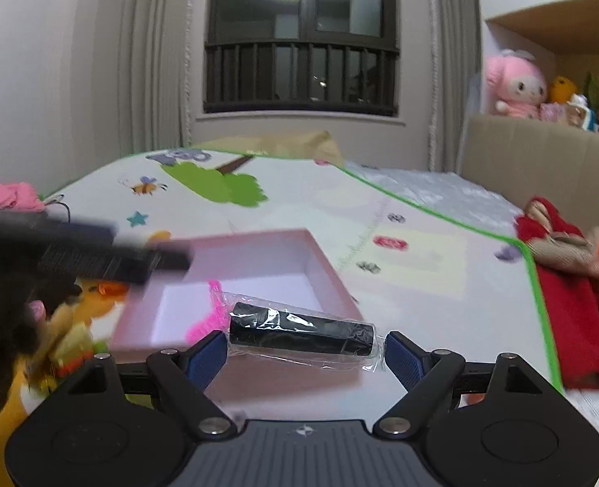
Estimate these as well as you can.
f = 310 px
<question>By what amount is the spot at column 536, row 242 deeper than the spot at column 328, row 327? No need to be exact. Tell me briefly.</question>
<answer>The spot at column 536, row 242 is farther by 11 in.</answer>
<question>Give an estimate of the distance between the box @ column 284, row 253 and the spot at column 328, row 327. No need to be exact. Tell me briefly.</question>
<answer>It comes to 10 in.</answer>
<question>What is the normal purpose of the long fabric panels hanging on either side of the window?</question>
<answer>They are curtains, which are normally used to block light and provide privacy.</answer>
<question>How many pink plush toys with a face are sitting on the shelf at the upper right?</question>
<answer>There is one pink plush toy with a face on the shelf.</answer>
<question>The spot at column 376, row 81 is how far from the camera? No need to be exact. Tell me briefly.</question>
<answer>Somewhere near 78 in.</answer>
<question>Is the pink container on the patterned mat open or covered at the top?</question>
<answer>Open at the top.</answer>
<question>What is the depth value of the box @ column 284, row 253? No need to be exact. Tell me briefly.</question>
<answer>The camera is 15 in from the box @ column 284, row 253.</answer>
